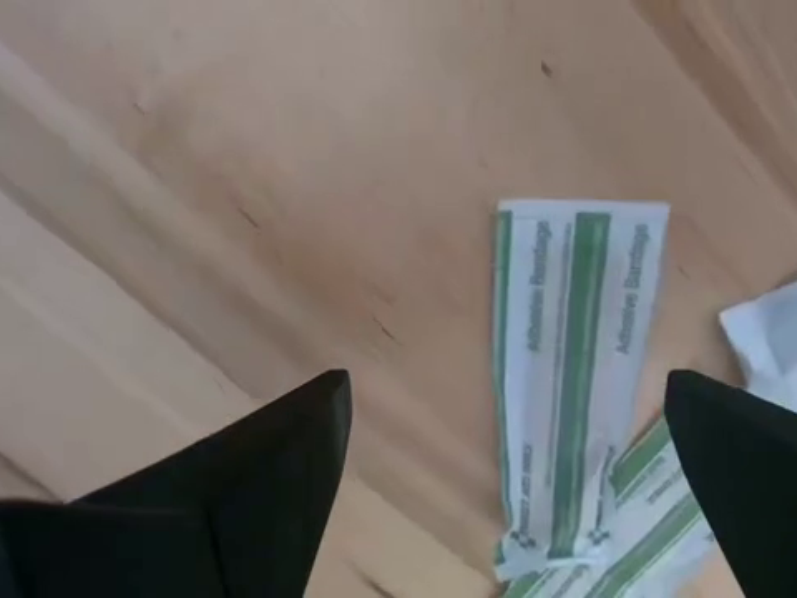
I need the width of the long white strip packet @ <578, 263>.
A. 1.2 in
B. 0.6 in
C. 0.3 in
A
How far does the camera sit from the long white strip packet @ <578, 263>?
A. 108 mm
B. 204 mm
A
